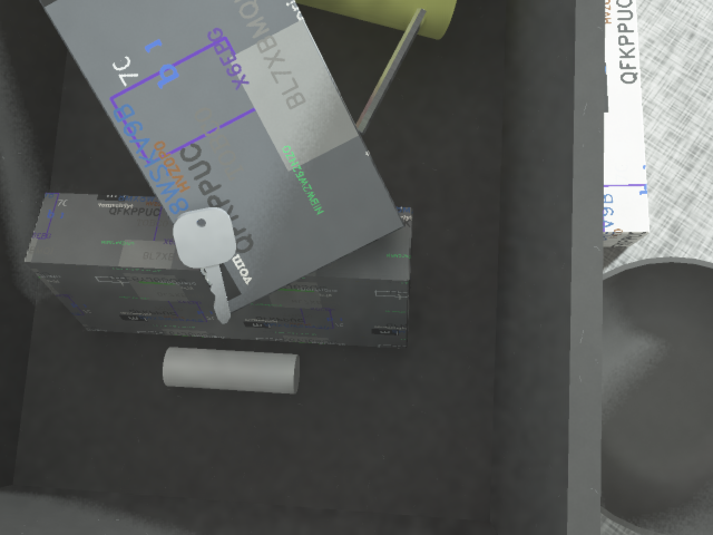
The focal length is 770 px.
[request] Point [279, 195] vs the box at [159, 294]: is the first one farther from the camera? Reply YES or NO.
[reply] NO
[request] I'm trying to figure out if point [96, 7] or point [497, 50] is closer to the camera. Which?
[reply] The nearer one is point [96, 7].
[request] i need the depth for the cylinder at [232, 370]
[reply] Close to 43.8 cm.
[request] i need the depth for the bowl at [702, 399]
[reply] Depth: 43.8 cm.
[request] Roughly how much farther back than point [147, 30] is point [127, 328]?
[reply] 13.6 cm behind.
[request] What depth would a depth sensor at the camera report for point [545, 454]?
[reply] Maybe 27.0 cm.
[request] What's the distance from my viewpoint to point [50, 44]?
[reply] Approximately 47.9 cm.
